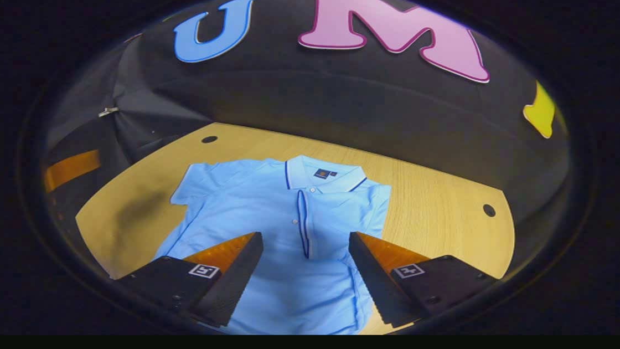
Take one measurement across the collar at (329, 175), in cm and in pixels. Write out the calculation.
Real span ≈ 17.6 cm
Opposite edges: (285, 170), (364, 180)
Apparent span = √((364 - 285)² + (180 - 170)²) = 80 px
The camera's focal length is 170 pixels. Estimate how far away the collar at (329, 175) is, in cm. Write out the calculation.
Distance from the camera = focal length × real span / apparent span = 170 × 17.6 / 80 = 37.4 cm
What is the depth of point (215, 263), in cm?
8.0
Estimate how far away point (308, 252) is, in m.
0.22
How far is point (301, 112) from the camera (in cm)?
43.2
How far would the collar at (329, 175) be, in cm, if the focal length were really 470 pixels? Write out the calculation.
Distance from the camera = focal length × real span / apparent span = 470 × 17.6 / 80 = 103.4 cm
